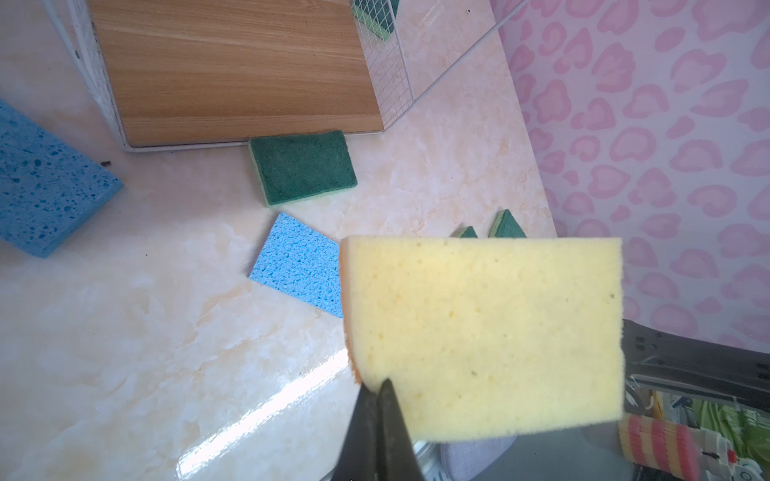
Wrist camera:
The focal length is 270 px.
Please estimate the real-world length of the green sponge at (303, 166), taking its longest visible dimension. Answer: Around 11.3 cm.
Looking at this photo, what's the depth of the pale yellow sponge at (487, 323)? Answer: Around 10.0 cm.
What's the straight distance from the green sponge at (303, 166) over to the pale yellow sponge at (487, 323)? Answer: Around 26.9 cm.
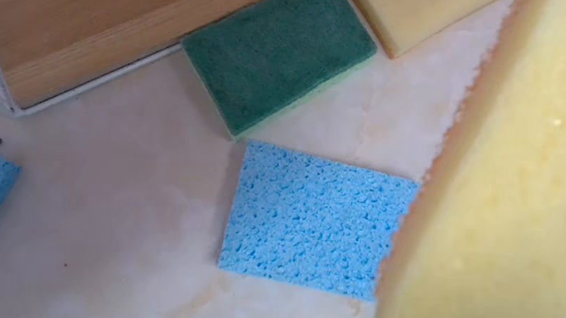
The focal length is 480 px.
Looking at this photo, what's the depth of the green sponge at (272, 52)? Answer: Around 31.4 cm.
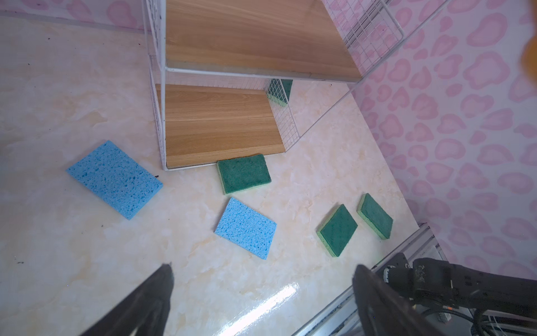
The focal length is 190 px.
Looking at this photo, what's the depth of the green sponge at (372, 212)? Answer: Around 55.2 cm.
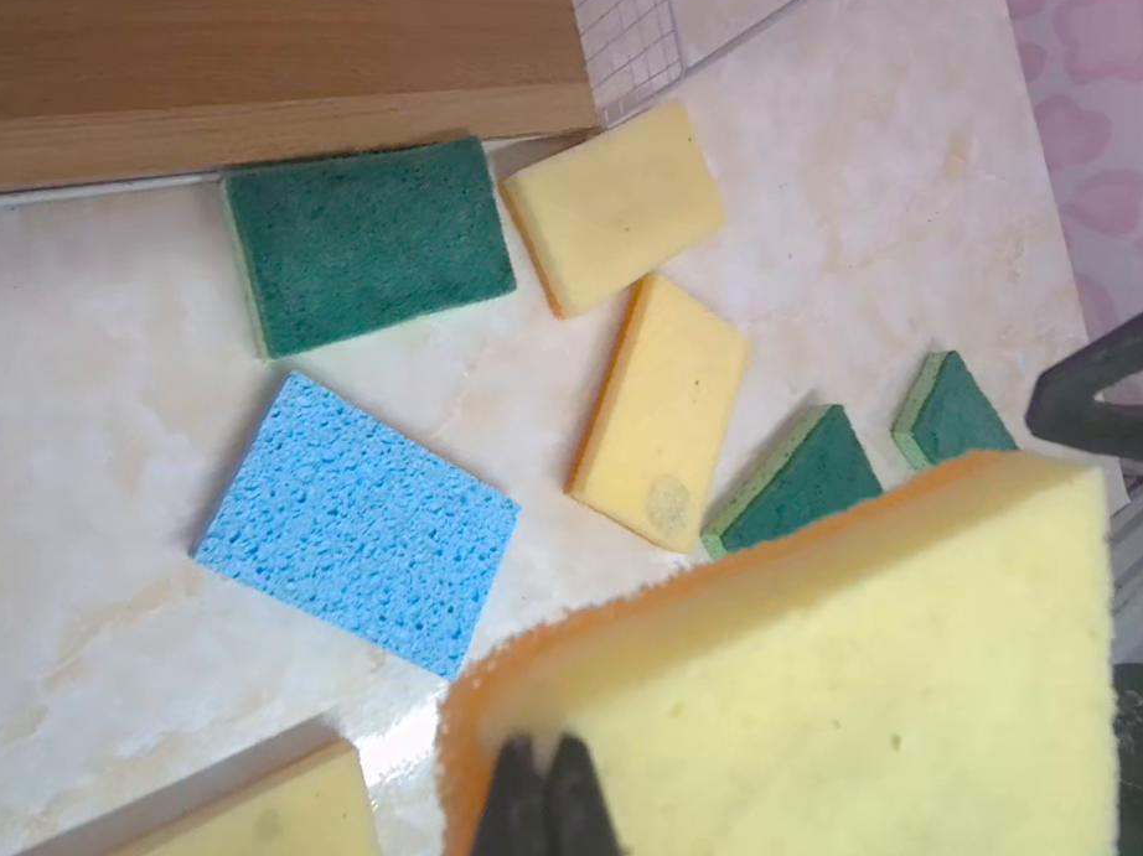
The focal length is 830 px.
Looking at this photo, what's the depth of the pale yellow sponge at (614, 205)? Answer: Around 41.3 cm.
